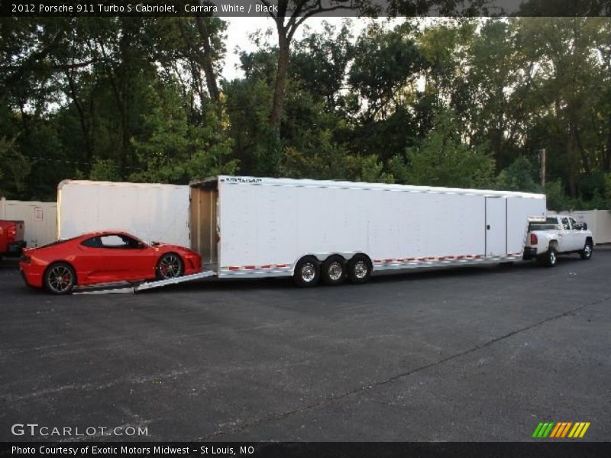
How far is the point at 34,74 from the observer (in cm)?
2827

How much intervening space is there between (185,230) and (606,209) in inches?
1174

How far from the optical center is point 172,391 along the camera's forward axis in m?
5.48

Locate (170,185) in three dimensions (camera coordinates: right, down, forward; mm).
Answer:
(-4260, -1364, 17438)

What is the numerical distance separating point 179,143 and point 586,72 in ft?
100

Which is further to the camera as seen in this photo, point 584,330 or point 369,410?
point 584,330

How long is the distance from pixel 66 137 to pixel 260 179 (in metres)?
31.9

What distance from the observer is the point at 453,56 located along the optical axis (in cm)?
4441

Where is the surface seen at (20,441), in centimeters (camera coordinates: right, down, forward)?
(-221, 165, 427)

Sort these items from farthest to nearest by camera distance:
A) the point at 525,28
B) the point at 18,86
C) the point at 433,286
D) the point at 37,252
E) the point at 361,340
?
the point at 525,28 > the point at 18,86 > the point at 433,286 > the point at 37,252 > the point at 361,340

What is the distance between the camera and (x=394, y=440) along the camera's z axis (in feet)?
14.3

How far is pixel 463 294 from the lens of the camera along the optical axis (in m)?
13.0

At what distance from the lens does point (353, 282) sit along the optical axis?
49.4 ft

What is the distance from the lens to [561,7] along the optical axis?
36.0 m

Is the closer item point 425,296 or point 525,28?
point 425,296

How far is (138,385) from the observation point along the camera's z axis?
5.69 metres

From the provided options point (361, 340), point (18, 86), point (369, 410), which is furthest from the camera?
point (18, 86)

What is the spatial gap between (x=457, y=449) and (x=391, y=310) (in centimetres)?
645

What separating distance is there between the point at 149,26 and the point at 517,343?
26426 mm

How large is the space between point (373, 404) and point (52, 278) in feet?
31.3

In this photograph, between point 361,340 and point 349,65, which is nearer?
point 361,340

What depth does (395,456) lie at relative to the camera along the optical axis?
13.4 ft

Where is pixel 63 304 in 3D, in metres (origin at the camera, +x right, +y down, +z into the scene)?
(-4.80, 1.51, 10.95)
